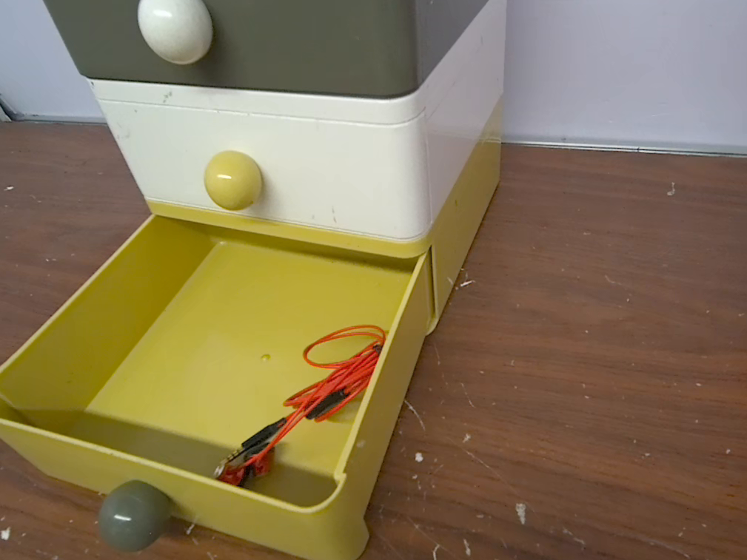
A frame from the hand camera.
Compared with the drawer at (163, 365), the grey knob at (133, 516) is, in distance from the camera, closer.
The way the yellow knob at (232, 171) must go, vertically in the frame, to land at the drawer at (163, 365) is down.
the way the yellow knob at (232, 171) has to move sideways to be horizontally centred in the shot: right.
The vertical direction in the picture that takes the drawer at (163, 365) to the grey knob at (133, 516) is down.
